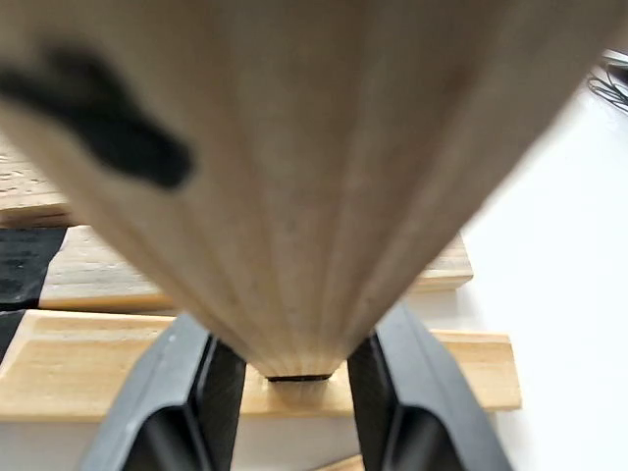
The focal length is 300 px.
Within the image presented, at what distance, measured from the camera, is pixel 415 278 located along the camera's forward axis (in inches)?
1.96

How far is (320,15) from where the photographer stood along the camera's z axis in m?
0.025

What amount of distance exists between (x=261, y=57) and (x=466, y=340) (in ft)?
0.424

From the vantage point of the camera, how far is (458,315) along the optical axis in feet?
0.566

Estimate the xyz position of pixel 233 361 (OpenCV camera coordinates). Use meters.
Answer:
(-0.018, 0.027, 0.074)

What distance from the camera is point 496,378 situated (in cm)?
11.6

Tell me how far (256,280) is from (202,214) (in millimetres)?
14

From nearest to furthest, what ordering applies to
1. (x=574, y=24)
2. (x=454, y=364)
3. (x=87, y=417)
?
(x=574, y=24) < (x=454, y=364) < (x=87, y=417)

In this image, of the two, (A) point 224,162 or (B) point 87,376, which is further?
(B) point 87,376

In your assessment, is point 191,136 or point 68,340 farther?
point 68,340

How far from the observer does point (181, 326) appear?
0.231 feet

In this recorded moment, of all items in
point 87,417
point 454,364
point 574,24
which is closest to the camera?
point 574,24

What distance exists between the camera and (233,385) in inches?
2.90

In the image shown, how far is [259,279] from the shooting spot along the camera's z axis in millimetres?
47

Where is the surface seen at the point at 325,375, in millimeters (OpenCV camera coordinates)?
(6, 38, 91)

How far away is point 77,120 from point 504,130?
0.043 meters

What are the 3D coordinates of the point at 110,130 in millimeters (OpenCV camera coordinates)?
(-19, -12, 30)

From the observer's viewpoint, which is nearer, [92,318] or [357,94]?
[357,94]

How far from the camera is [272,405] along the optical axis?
9.8 centimetres

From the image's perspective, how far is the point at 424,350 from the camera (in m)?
0.064

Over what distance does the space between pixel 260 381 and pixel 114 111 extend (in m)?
0.092

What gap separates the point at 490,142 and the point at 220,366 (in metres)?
0.064

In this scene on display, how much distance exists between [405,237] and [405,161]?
0.012 m
